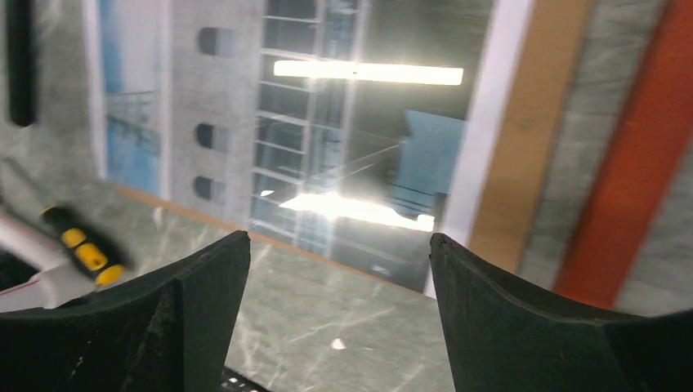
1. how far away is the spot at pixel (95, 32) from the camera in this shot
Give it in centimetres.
It's roughly 27 cm from the lens.
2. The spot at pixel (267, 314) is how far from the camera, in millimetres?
263 mm from the camera.
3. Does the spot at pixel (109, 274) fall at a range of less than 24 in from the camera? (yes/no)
Yes
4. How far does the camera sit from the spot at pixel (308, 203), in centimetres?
It's about 22 cm away.
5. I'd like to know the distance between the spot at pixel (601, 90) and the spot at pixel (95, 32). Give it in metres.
Best guess: 0.33 m.
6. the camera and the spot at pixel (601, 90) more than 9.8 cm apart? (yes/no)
Yes
